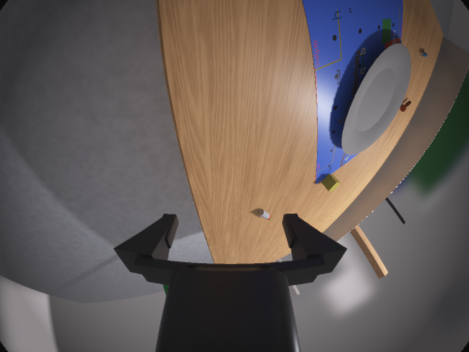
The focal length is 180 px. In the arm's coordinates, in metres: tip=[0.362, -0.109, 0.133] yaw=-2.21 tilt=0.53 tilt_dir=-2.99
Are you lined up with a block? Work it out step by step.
Block: at (331, 182)
Going straight down, the gripper lands at: (198, 146)
Error right in the image ≈ 0.272 m
Error up in the image ≈ -0.173 m
Image right, in the arm's axes = (cos(yaw), sin(yaw)) = (cos(-2.21), sin(-2.21)) = (-0.597, -0.803)
Image up, in the arm's axes = (-sin(yaw), cos(yaw)) = (0.803, -0.597)
Move = error right · image right + error up · image up = 0.272 · (-0.597, -0.803) + (-0.173) · (0.803, -0.597) = (-0.301, -0.115) m
New position = tip + move = (0.362, -0.109) + (-0.301, -0.115) = (0.061, -0.224) m
Distance to move = √((-0.301)² + (-0.115)²) = 0.322 m
Lined up (within 0.02 m)? 0.322 ≥ 0.02, so no
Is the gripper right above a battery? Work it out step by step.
Battery: at (264, 214)
Going straight down, the gripper lands at: (198, 146)
Error right in the image ≈ 0.100 m
Error up in the image ≈ -0.195 m
Image right, in the arm's axes = (cos(yaw), sin(yaw)) = (cos(-2.21), sin(-2.21)) = (-0.597, -0.803)
Image up, in the arm's axes = (-sin(yaw), cos(yaw)) = (0.803, -0.597)
Move = error right · image right + error up · image up = 0.100 · (-0.597, -0.803) + (-0.195) · (0.803, -0.597) = (-0.216, 0.036) m
New position = tip + move = (0.362, -0.109) + (-0.216, 0.036) = (0.146, -0.073) m
Distance to move = √((-0.216)² + 0.036²) = 0.219 m
Lined up (within 0.02 m)? 0.219 ≥ 0.02, so no
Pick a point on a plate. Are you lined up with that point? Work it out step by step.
Plate: at (377, 99)
Going straight down, the gripper lands at: (198, 146)
Error right in the image ≈ 0.327 m
Error up in the image ≈ 0.030 m
Image right, in the arm's axes = (cos(yaw), sin(yaw)) = (cos(-2.21), sin(-2.21)) = (-0.597, -0.803)
Image up, in the arm's axes = (-sin(yaw), cos(yaw)) = (0.803, -0.597)
Move = error right · image right + error up · image up = 0.327 · (-0.597, -0.803) + 0.030 · (0.803, -0.597) = (-0.171, -0.280) m
New position = tip + move = (0.362, -0.109) + (-0.171, -0.280) = (0.191, -0.389) m
Distance to move = √((-0.171)² + (-0.280)²) = 0.328 m
Lined up (within 0.02 m)? 0.328 ≥ 0.02, so no
